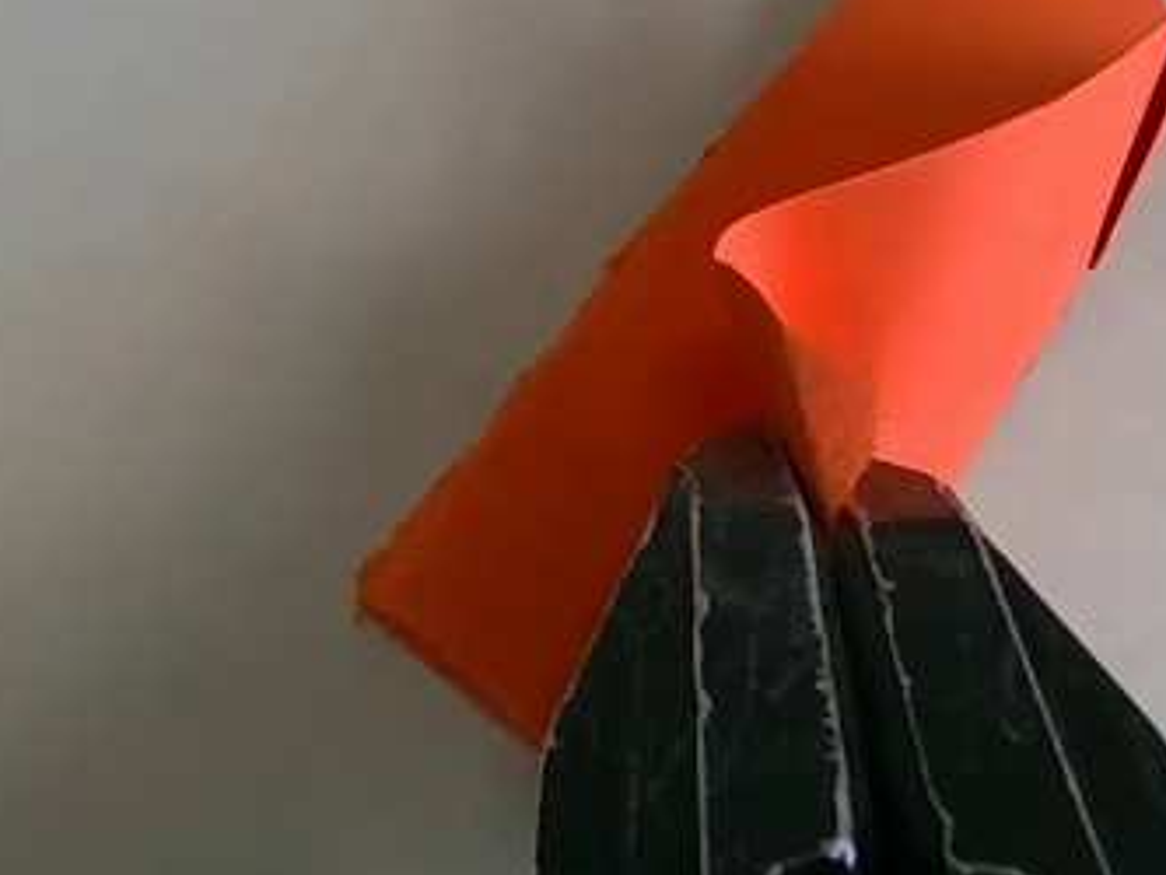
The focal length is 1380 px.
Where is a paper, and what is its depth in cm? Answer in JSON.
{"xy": [863, 264], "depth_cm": 11.5}
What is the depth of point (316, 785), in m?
0.08
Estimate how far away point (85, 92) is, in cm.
9.6
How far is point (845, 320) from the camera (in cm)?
11.2
